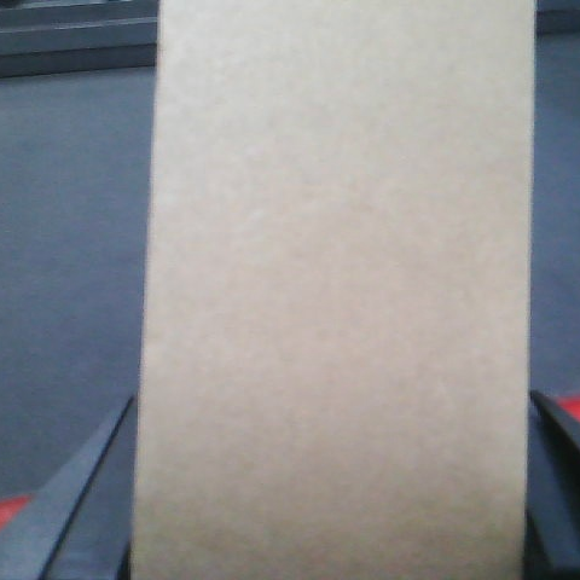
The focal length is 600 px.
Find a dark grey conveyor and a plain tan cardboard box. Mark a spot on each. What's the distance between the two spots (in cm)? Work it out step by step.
Dark grey conveyor: pixel (45, 242), depth ≈ 68.9 cm
Plain tan cardboard box: pixel (334, 278), depth ≈ 8.2 cm
Offset in the image plane ≈ 31.9 cm
Depth offset = 68.9 − 8.2 = 60.7 cm
Distance = √(offset in the image plane² + depth offset²) = √(31.9² + 60.7²) = 68.6 cm
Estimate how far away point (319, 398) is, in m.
0.081
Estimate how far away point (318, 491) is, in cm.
7.9
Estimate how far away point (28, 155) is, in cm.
84.7
